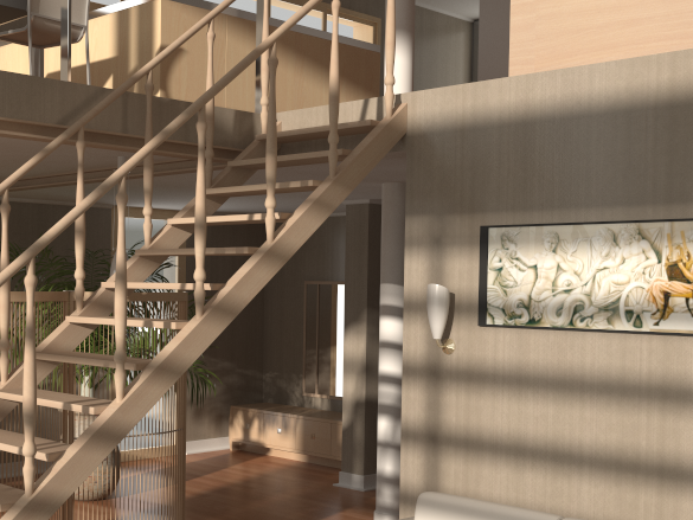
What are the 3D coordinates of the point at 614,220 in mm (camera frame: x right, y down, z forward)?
(1173, -167, 4765)

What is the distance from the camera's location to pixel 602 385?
4.77 meters

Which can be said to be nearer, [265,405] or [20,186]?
[20,186]

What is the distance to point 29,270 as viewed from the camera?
3.90 metres

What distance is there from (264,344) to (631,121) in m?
6.80

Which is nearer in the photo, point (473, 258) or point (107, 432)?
point (107, 432)

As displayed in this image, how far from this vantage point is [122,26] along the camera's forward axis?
7.25 metres

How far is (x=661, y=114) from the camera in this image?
4.64 m

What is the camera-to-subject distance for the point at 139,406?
167 inches

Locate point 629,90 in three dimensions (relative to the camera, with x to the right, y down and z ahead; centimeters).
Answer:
(122, -73, 474)

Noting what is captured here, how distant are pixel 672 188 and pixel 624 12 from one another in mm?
921

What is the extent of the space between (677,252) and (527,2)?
1.54 meters

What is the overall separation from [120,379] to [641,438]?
2255 mm

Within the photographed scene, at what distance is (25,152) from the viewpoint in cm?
631

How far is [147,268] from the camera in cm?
544

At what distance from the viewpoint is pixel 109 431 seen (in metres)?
4.14

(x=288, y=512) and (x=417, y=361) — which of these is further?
(x=288, y=512)

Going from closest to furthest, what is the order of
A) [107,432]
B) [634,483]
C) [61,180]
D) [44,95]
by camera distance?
[107,432]
[634,483]
[44,95]
[61,180]

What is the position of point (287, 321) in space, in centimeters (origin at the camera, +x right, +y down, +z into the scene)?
(-61, 64, 1081)

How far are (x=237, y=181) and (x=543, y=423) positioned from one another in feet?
7.11

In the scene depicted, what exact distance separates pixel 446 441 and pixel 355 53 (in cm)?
402

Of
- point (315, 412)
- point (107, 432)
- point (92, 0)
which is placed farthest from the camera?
point (315, 412)

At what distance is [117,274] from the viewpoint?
13.8ft
